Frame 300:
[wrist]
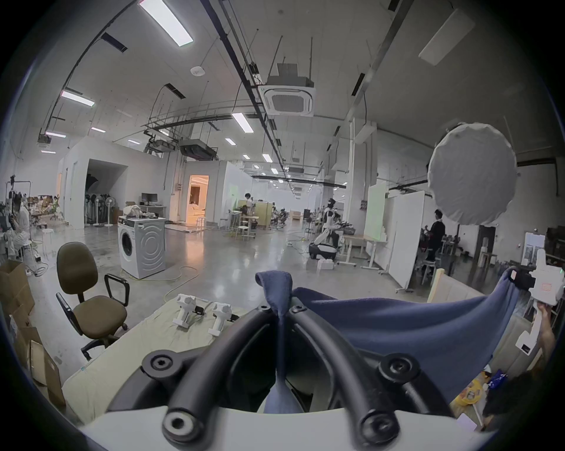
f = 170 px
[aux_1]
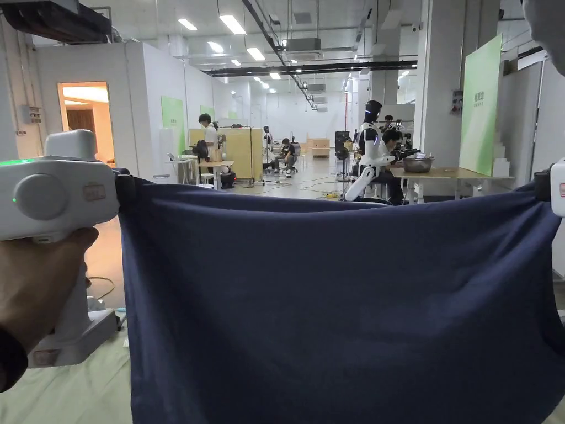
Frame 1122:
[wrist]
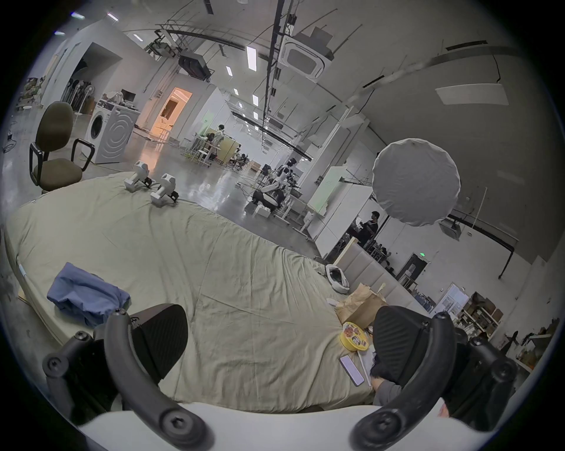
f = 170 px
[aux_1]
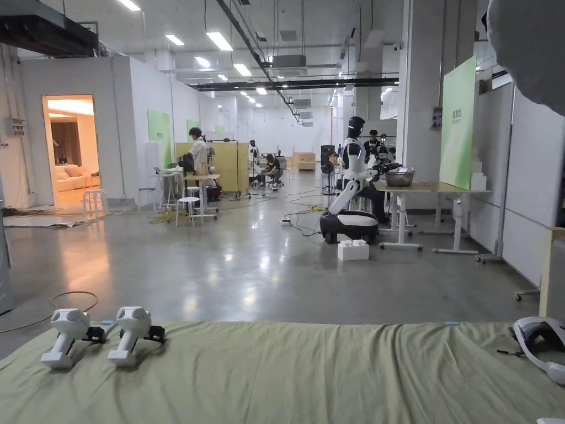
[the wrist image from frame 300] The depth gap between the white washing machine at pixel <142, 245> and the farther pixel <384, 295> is 1.7 ft.
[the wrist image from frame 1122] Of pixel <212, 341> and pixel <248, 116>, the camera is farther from pixel <248, 116>.
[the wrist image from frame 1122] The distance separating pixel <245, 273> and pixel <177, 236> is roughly 1.2 ft.
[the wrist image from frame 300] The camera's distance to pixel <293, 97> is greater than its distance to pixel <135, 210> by 2.5 ft.
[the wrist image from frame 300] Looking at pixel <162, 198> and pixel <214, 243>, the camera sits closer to pixel <214, 243>.
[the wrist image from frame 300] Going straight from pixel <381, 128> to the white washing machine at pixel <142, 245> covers 26.7 ft.
